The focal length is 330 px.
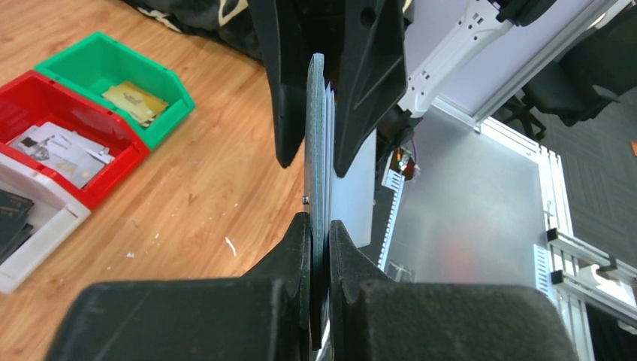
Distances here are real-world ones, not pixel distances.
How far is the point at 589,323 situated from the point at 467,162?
420mm

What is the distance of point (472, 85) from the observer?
82.8cm

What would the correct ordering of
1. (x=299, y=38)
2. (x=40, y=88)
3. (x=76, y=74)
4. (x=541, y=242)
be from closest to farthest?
1. (x=299, y=38)
2. (x=40, y=88)
3. (x=76, y=74)
4. (x=541, y=242)

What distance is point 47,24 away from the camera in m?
0.584

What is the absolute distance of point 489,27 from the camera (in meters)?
0.454

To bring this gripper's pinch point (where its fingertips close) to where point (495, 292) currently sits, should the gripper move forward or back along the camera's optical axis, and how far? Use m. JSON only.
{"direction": "back", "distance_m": 0.116}

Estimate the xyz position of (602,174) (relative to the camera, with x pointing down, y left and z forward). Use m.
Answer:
(-0.081, -2.311, 2.656)

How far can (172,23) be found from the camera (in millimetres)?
668

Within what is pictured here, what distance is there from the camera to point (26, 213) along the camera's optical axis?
414 millimetres

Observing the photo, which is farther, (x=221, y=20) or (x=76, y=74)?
(x=221, y=20)

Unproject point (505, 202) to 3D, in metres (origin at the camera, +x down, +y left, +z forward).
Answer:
(0.044, -0.431, 0.764)

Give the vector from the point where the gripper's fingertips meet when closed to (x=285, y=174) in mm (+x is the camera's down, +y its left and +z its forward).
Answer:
(-35, 70, 446)

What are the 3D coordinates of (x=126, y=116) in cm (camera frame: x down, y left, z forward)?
(-9.7, 28.4, 46.2)

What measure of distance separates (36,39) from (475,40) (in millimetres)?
733

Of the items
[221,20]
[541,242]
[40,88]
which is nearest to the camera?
[40,88]

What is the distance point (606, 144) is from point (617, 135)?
1.069ft

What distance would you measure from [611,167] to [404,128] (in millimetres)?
3207

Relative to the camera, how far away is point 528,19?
1.429 ft

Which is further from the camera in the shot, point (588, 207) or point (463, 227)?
point (588, 207)

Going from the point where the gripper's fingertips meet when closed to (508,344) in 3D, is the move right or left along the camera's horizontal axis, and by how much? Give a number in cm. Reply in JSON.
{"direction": "right", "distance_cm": 1.8}

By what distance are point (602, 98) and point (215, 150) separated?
224.2cm

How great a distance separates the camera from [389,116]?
0.584 meters

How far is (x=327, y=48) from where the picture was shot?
8.17 inches

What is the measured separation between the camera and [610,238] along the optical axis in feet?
7.372

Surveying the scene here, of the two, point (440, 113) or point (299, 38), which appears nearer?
point (299, 38)

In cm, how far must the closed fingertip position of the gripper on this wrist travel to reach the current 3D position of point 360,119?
6.5

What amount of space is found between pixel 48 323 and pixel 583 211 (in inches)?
114.14
